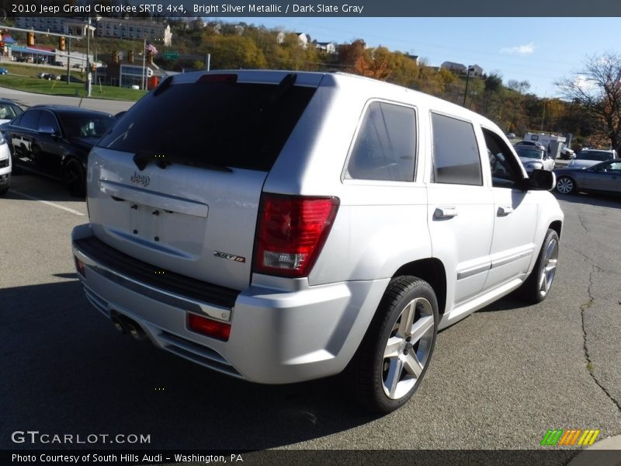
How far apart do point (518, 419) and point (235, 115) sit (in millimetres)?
2448

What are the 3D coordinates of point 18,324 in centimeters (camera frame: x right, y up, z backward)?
(-218, -68, -387)

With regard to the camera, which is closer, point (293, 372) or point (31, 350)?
point (293, 372)

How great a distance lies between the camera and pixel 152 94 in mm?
3328

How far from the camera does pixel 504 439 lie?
2.93 m

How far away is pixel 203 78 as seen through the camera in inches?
123

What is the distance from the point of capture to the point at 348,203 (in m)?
2.51

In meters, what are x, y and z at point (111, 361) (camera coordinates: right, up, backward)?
(-1.31, -0.85, -3.42)

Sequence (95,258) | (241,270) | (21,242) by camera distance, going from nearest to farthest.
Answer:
(241,270), (95,258), (21,242)

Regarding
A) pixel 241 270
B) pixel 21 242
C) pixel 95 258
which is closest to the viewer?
pixel 241 270

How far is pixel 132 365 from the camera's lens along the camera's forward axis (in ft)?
11.1

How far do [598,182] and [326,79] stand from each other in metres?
17.9

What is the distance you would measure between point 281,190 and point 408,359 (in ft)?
4.62

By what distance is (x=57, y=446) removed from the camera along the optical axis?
2576mm

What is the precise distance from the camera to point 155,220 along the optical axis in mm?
2785

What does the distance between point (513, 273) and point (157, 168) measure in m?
3.16

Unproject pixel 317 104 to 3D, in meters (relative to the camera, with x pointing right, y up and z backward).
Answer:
(0.04, 0.65, -2.62)

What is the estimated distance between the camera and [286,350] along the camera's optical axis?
2.39 m

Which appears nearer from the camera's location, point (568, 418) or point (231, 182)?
point (231, 182)

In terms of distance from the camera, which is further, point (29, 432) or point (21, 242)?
point (21, 242)

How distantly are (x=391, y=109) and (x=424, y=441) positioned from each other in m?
1.87

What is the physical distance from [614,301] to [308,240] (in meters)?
4.71

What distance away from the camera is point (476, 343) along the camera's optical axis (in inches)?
167
